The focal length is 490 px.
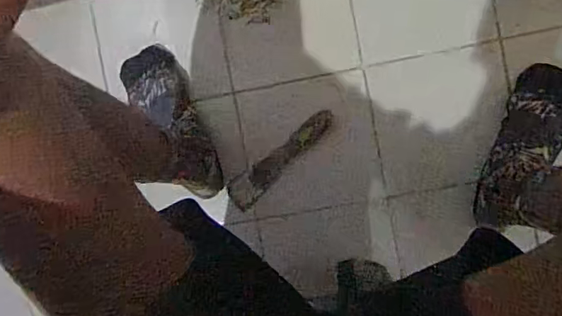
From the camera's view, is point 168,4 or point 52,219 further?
point 168,4

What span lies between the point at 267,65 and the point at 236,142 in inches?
5.17

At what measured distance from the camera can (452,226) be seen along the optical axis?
71.5cm

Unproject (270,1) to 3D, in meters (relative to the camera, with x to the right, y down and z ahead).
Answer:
(-0.016, -0.240, 0.752)

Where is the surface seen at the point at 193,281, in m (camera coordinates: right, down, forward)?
(-0.089, 0.125, 0.496)

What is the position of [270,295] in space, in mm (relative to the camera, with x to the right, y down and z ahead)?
(-11, 151, 540)

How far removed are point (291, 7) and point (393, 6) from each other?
159mm

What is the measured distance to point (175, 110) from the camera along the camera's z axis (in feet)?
2.379

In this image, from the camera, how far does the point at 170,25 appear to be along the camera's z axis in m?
0.773

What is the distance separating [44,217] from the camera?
373 millimetres

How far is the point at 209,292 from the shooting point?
1.664ft

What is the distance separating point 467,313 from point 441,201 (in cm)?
30.4

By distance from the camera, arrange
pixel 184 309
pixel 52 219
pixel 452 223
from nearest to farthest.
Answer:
pixel 52 219, pixel 184 309, pixel 452 223

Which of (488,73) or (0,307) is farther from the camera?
(488,73)

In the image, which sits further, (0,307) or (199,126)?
(199,126)

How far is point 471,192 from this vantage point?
28.28 inches

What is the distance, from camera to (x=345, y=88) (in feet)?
2.449

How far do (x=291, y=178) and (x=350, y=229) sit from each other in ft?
0.390

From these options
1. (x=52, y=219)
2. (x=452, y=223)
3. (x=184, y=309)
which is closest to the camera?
(x=52, y=219)

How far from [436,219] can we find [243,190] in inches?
11.55

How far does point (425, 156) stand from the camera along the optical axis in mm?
750

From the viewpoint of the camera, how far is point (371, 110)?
74.0cm

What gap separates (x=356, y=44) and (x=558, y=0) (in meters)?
0.300
